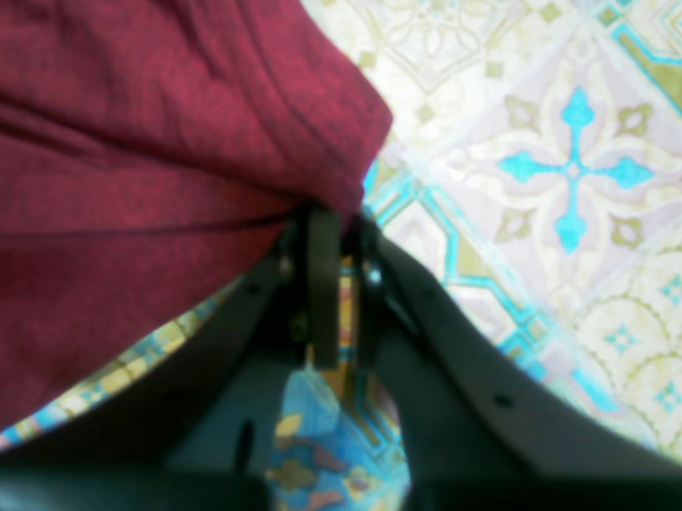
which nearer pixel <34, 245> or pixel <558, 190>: pixel <34, 245>
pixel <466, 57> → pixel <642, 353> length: 138 millimetres
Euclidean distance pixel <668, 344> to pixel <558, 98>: 107 millimetres
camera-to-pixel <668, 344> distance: 152 millimetres
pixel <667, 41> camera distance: 160 millimetres
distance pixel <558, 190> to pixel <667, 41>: 79 millimetres
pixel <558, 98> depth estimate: 160 millimetres
